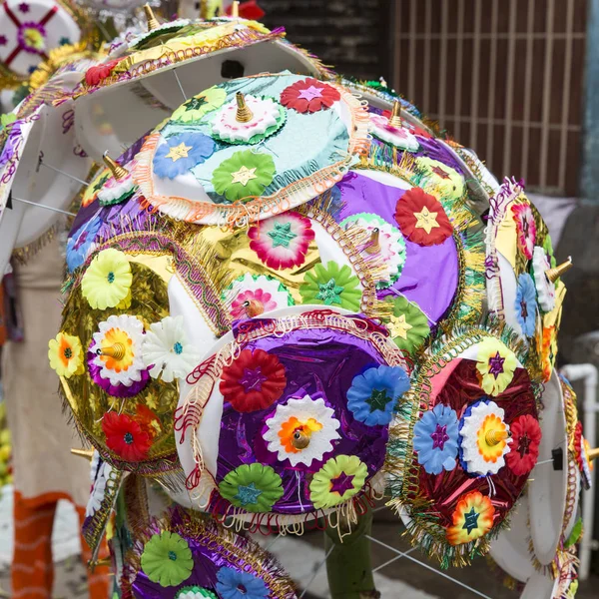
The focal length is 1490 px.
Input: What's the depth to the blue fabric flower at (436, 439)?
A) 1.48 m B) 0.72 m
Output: A
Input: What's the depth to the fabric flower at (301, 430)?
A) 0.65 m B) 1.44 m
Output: B
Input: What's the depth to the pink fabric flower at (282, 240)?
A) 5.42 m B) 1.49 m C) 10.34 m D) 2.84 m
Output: B
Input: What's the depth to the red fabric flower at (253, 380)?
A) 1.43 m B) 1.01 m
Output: A
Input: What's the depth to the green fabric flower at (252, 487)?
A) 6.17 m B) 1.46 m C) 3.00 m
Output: B
